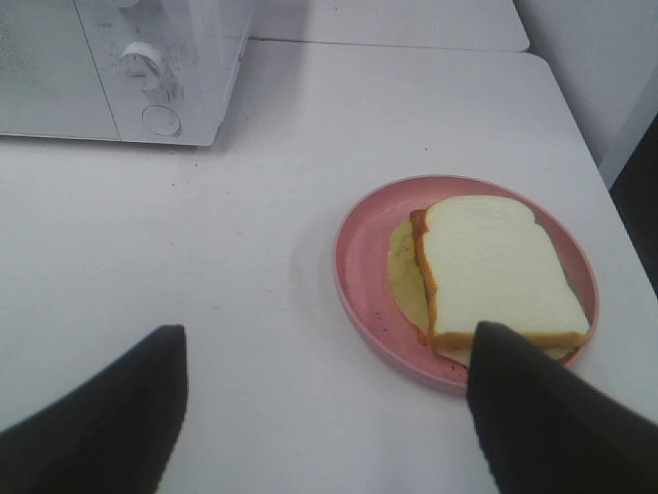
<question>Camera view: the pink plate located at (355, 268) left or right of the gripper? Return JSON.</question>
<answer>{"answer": "right"}</answer>
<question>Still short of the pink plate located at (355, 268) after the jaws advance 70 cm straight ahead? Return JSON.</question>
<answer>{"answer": false}</answer>
